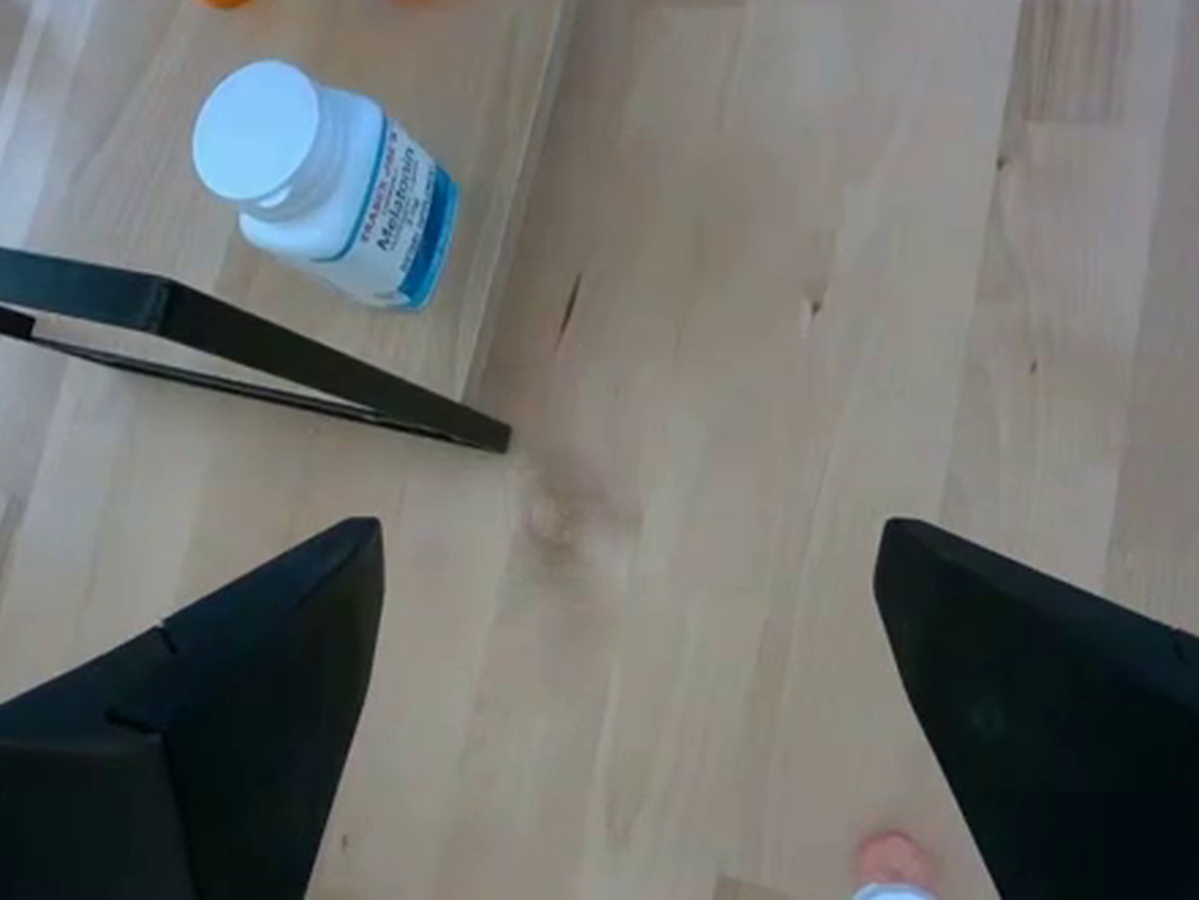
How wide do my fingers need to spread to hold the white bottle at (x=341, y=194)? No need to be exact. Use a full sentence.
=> The estimated width of the white bottle at (x=341, y=194) is 5 centimetres.
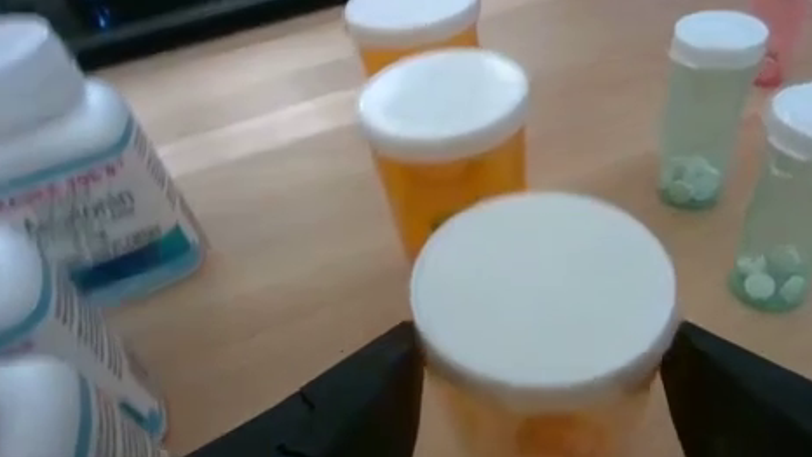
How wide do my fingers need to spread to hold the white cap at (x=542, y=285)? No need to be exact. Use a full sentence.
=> The estimated width of the white cap at (x=542, y=285) is 4 centimetres.
